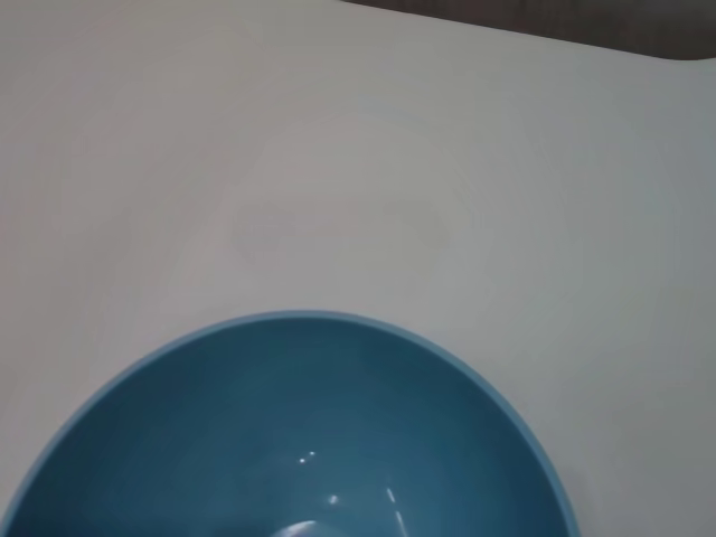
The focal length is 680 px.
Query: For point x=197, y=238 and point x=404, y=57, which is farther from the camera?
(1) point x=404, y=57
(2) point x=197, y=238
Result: (1)
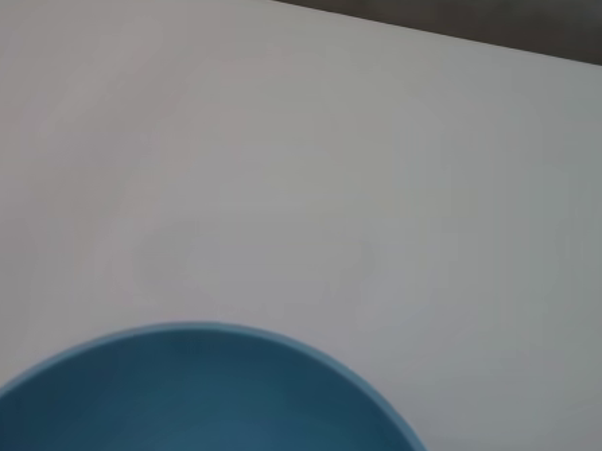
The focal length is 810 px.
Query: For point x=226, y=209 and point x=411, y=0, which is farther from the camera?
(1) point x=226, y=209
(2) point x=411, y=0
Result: (2)
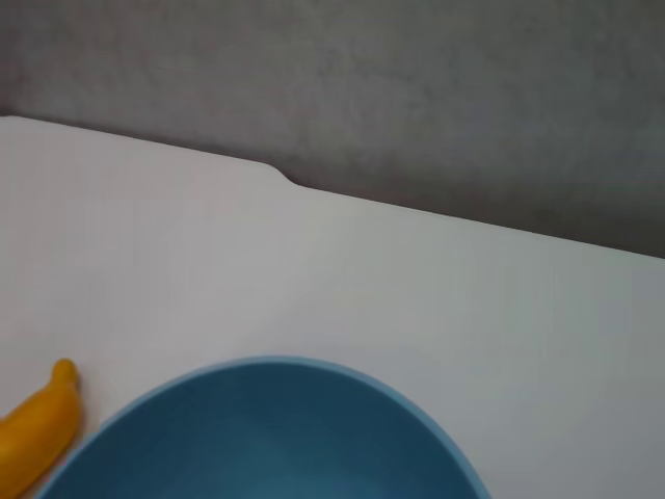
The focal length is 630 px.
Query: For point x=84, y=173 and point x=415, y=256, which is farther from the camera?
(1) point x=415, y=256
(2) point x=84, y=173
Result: (2)
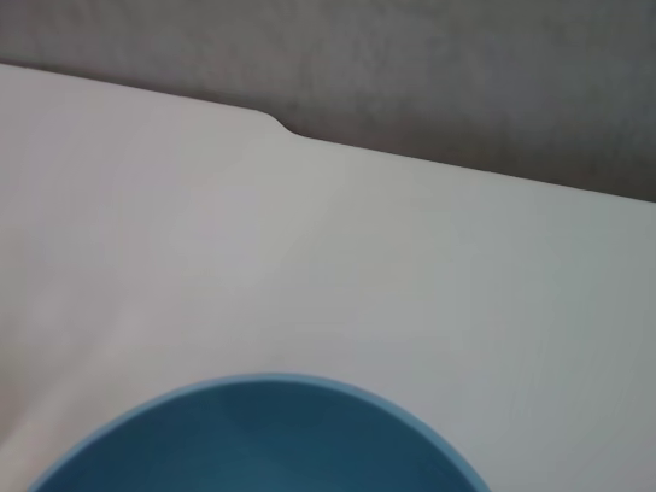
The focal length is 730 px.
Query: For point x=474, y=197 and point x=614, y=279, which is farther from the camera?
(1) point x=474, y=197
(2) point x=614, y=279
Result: (1)
